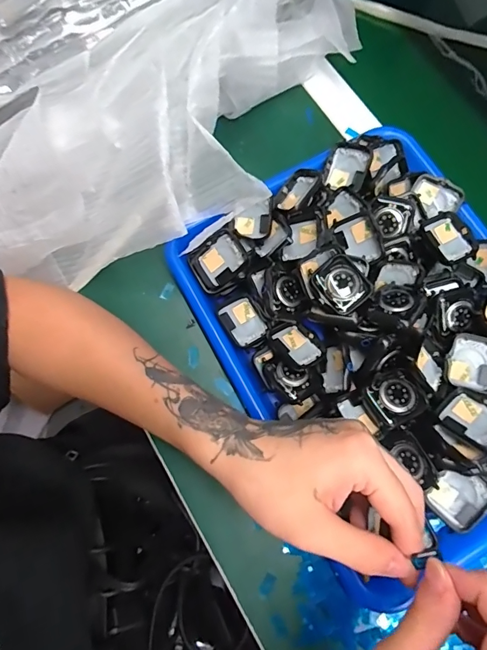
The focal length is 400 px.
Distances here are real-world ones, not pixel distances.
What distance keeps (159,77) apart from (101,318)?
175 mm

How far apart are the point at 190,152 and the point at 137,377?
181 mm

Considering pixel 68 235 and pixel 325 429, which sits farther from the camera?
pixel 68 235

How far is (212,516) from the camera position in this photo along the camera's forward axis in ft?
1.03

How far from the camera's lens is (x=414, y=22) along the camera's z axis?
44.3 centimetres

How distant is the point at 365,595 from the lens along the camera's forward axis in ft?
0.97

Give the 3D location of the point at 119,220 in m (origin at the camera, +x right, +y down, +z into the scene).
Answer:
(-0.105, -0.089, 0.344)

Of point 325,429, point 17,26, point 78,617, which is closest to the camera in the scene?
point 325,429

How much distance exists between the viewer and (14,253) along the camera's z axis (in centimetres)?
33.8

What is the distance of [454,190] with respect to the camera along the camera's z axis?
343 mm

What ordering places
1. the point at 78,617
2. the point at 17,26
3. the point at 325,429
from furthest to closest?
the point at 78,617, the point at 17,26, the point at 325,429

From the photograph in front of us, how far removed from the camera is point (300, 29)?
1.191ft

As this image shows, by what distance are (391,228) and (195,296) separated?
0.17 m

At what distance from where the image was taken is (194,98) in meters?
0.30

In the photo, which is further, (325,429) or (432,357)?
(432,357)

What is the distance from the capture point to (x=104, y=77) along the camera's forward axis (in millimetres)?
299

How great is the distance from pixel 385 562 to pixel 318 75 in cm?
44.1

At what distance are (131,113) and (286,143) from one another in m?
0.16

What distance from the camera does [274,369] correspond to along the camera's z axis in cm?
32.1

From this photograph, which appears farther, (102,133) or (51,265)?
(51,265)

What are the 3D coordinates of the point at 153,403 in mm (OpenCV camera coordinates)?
(-57, 50, 259)

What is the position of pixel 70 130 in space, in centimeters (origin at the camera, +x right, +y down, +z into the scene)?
(-13.1, -14.8, 30.8)

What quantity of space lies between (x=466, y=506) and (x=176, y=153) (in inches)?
13.65
